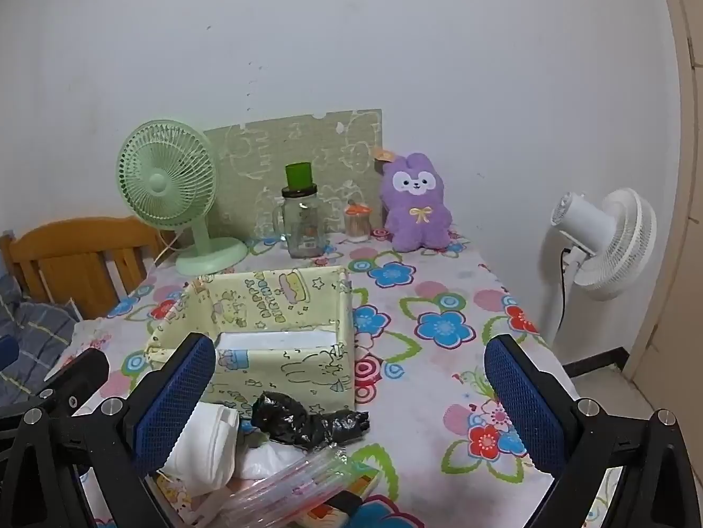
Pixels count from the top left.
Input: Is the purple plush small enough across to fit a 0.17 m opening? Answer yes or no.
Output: yes
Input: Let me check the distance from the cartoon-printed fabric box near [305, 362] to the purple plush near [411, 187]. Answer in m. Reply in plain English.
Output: Around 0.478 m, point to point.
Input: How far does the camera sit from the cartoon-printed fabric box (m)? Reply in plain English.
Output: About 0.253 m.
